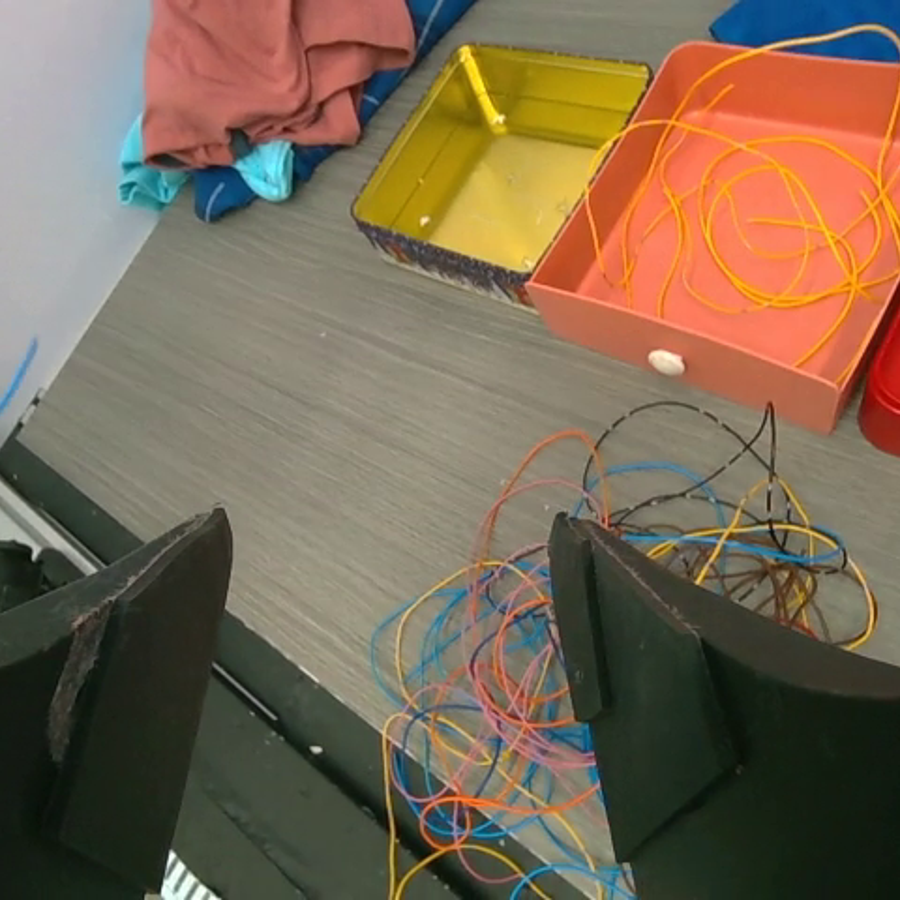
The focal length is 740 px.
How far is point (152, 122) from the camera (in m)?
0.645
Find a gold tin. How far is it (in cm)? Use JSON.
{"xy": [473, 188], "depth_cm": 57.4}
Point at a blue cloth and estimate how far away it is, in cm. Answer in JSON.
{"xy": [220, 188], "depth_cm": 66.6}
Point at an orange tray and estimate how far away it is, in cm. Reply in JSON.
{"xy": [745, 357], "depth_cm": 37.5}
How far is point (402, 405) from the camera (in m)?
0.531
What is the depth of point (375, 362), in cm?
55.5
